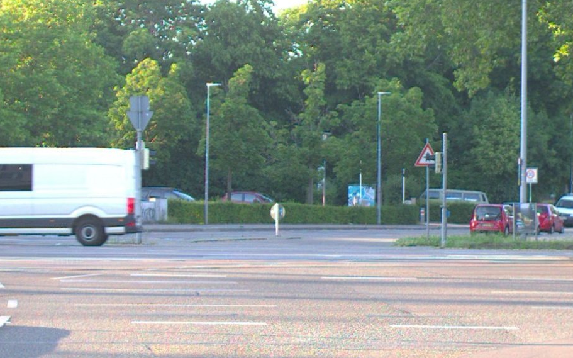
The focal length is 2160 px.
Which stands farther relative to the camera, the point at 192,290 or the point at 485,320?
the point at 192,290

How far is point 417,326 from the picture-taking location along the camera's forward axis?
2521cm

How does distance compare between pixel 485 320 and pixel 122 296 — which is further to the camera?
pixel 122 296

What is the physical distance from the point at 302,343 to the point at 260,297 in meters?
6.98

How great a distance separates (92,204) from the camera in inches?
2208

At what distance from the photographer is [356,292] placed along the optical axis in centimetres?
3124

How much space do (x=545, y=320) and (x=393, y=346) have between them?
466cm

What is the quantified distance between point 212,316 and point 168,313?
0.54 metres

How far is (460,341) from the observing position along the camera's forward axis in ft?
77.6

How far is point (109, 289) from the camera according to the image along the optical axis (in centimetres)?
3090

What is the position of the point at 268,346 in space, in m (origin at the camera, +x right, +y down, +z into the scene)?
(-0.18, 1.71, 22.13)

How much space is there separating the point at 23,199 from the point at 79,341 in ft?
112

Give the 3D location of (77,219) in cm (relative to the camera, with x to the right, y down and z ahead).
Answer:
(-546, 104, 5610)

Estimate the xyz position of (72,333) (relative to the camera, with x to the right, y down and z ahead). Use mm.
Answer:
(-2314, 1663, 23243)

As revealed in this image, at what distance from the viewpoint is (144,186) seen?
5612cm

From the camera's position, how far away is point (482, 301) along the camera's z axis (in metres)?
29.5

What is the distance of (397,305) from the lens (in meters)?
28.6

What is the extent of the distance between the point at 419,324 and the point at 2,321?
493 cm

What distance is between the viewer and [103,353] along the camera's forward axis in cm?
2075

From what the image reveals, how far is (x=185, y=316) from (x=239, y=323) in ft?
3.85
